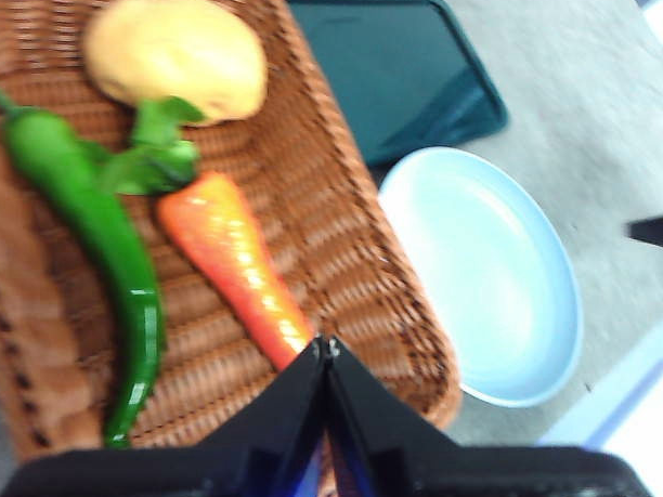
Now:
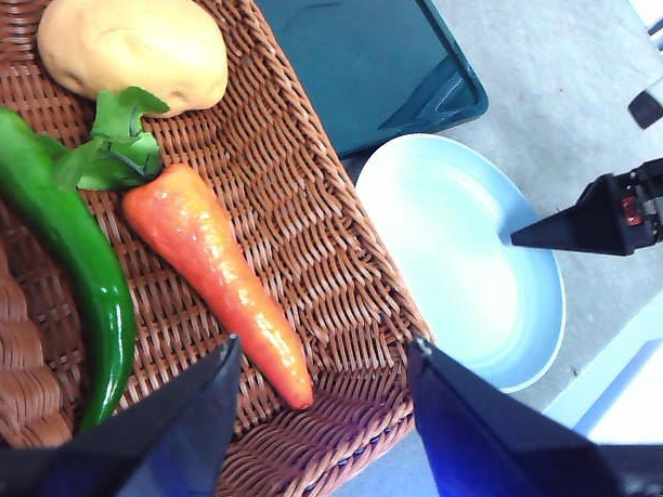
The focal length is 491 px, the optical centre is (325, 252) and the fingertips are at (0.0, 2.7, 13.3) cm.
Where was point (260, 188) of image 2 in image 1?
[288, 198]
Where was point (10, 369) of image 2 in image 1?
[45, 367]
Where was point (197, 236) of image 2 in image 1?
[228, 242]
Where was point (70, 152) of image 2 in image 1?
[112, 157]
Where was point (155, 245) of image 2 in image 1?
[187, 249]
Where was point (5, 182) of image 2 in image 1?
[49, 184]
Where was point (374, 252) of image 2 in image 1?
[397, 263]
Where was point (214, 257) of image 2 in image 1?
[243, 263]
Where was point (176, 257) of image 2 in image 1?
[206, 262]
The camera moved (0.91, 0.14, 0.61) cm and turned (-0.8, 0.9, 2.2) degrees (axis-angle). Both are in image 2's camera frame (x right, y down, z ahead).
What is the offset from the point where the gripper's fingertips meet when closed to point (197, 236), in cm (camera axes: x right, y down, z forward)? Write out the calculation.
Same point in image 1: (228, 242)
Lens distortion: small
Corrected for the turn = (228, 242) rotated by (0.8, -0.9, -2.2) degrees = (219, 239)
Shift in x = 219 - 197 = 22 px
Pixels from centre = 219 - 325 = -106 px
Depth = (focal length * move right - pixels from centre * move ahead) / shift = (491 * 0.91 - (-106) * 0.61) / 22 = (446.81 - (-64.66)) / 22 = 511.47 / 22 = 23.2 cm
Right of the camera = (x - centre x) * depth / focal length = (197 - 325) * 23.2 / 491 = -6.0 cm
Down from the camera = (y - centre y) * depth / focal length = (236 - 252) * 23.2 / 491 = -0.8 cm
Offset = (right, down, depth) - fingertips = (-6.0, -0.8, 23.2) - (0.0, 2.7, 13.3) = (-6.0, -3.5, 9.9) cm
Between the fingers? no
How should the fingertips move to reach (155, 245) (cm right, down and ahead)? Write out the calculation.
Same point in image 1: (187, 249)
Lens distortion: small
Corrected for the turn = (187, 249) rotated by (0.8, -0.9, -2.2) degrees = (178, 248)
Shift in x = 178 - 155 = 23 px
Pixels from centre = 178 - 325 = -147 px
Depth = (focal length * move right - pixels from centre * move ahead) / shift = (491 * 0.91 - (-147) * 0.61) / 23 = (446.81 - (-89.67)) / 23 = 536.48 / 23 = 23.3 cm
Right of the camera = (x - centre x) * depth / focal length = (155 - 325) * 23.3 / 491 = -8.1 cm
Down from the camera = (y - centre y) * depth / focal length = (245 - 252) * 23.3 / 491 = -0.3 cm
Offset = (right, down, depth) - fingertips = (-8.1, -0.3, 23.3) - (0.0, 2.7, 13.3) = (-8.1, -3.0, 10.0) cm
Between the fingers? no
